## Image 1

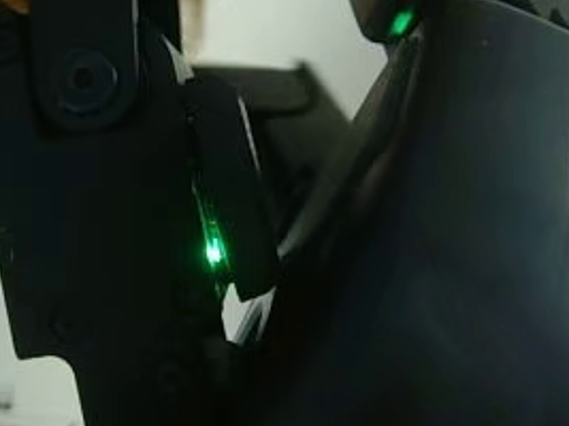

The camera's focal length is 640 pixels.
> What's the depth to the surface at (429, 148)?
The depth is 6.6 centimetres.
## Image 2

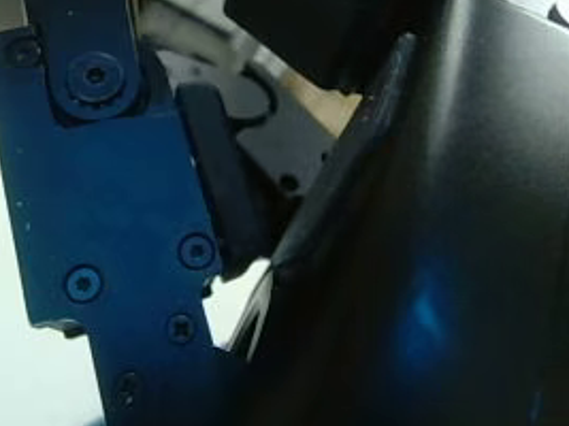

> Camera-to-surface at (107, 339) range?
Around 7.6 centimetres.
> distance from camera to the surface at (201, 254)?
It's roughly 7.7 centimetres from the lens.
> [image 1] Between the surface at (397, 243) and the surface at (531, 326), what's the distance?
Somewhere around 1.5 centimetres.
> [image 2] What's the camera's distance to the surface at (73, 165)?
Looks like 7.6 centimetres.
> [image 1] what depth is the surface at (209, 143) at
Around 7.9 centimetres.
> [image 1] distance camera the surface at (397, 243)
Its depth is about 6.2 centimetres.
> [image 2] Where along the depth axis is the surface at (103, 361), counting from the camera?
Around 7.6 centimetres.
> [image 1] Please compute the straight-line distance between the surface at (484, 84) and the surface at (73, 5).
Looks like 4.8 centimetres.
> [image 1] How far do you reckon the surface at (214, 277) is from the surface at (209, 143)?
1.6 centimetres
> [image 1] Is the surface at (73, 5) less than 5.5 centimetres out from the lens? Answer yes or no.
no
